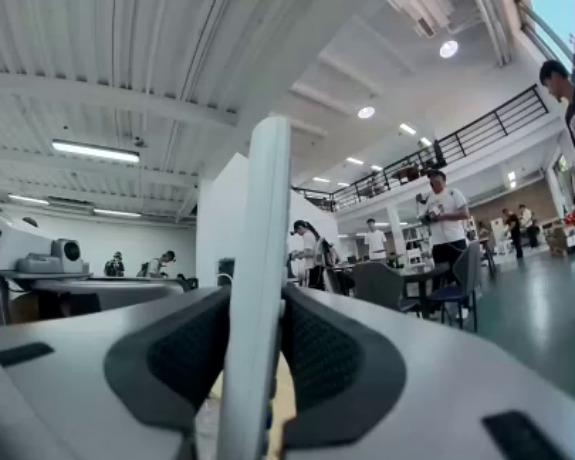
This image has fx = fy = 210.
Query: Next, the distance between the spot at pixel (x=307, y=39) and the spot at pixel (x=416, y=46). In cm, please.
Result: ~522.5cm
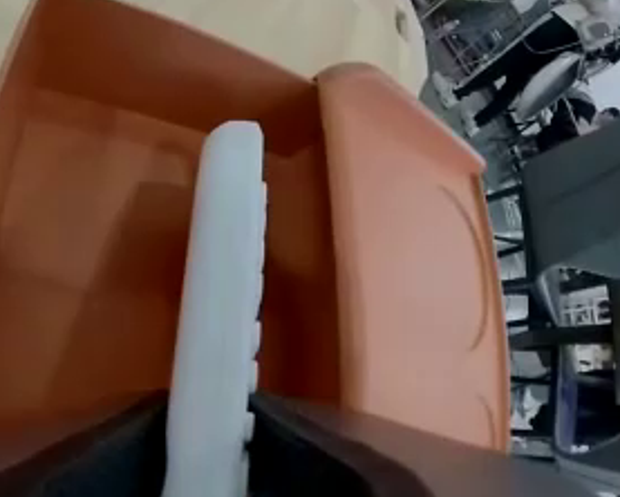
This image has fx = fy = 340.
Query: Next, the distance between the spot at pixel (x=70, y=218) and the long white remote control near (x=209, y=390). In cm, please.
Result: ~8.3cm
